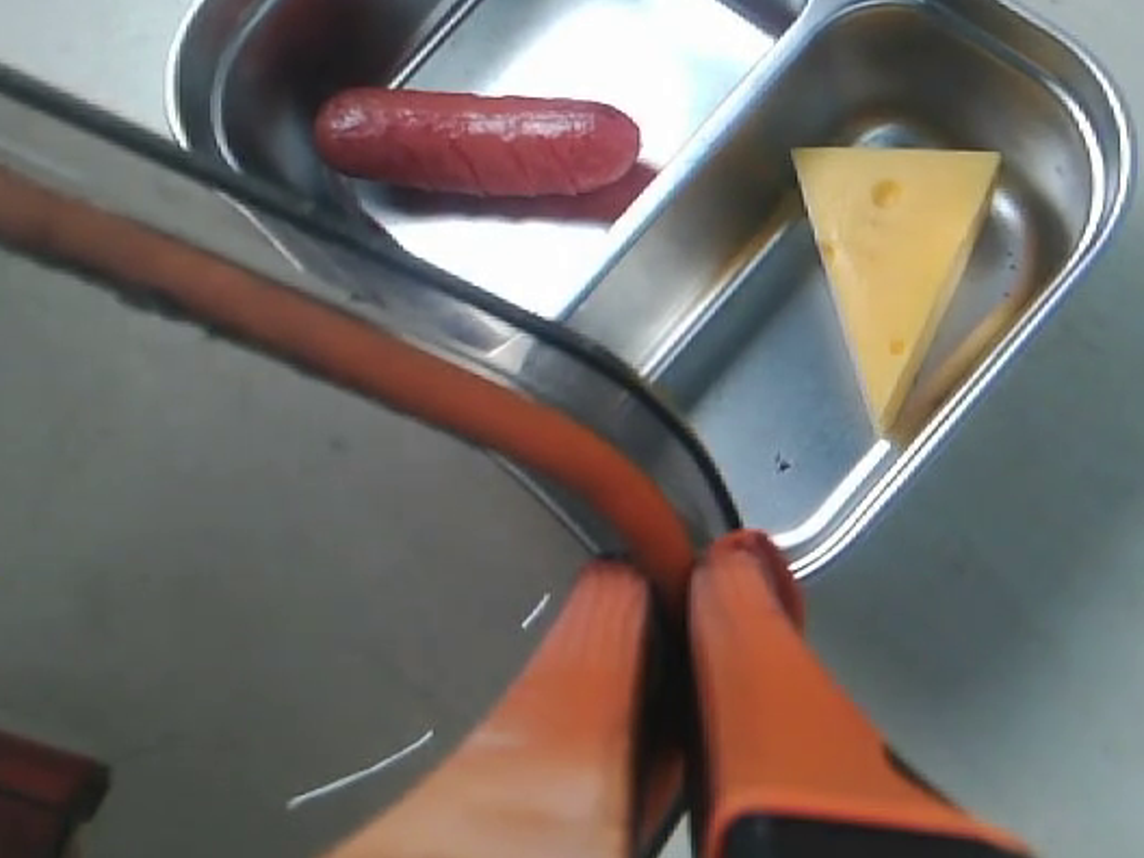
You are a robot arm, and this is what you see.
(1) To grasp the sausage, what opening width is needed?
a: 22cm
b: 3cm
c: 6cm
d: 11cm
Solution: b
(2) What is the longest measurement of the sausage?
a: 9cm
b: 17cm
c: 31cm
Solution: a
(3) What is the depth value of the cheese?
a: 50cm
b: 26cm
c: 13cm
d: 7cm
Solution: b
